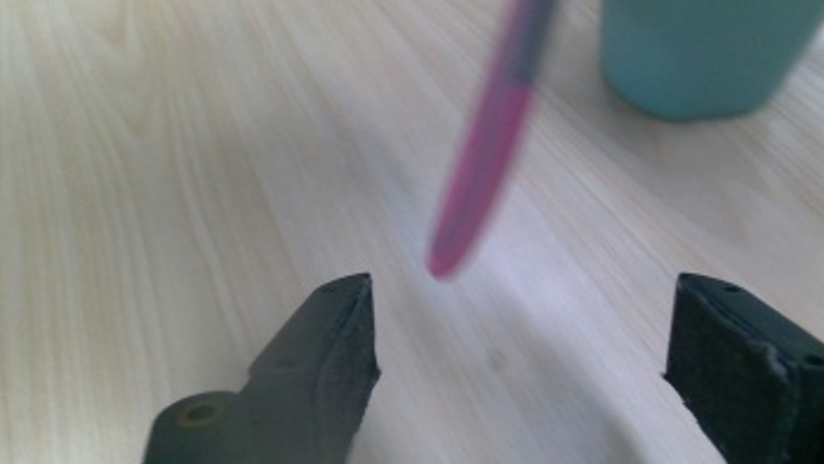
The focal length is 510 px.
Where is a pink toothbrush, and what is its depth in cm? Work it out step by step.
Location: (497, 123)
Endpoints: (471, 127), (516, 143)
Size in pixels = √((516 − 471)² + (143 − 127)²) = 48 px
Real size ≈ 1.9 cm
Depth = focal length × real size ÷ size in pixels = 510 × 1.9 ÷ 48 = 20.2 cm
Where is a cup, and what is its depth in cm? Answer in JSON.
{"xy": [700, 50], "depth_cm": 16.3}
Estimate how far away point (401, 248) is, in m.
0.172
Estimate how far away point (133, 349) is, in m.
0.160
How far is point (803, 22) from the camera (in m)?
0.156
